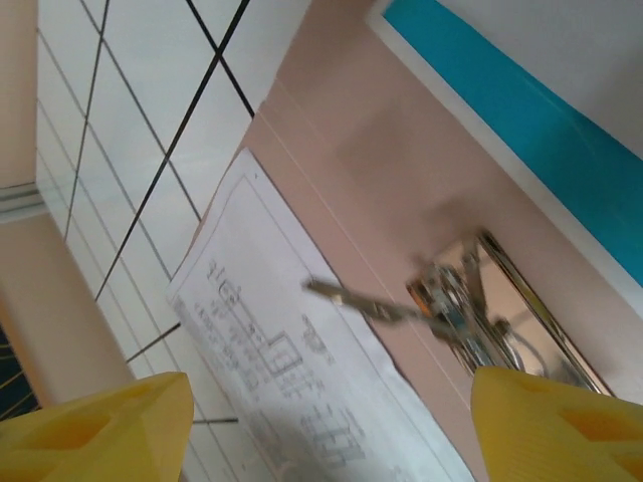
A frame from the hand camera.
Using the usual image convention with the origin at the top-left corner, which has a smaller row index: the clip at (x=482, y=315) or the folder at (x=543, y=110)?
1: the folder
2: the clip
1

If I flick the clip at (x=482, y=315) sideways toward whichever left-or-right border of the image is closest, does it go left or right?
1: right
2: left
1

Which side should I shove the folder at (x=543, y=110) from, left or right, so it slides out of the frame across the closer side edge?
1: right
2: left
2

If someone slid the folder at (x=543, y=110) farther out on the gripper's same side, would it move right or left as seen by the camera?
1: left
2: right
2

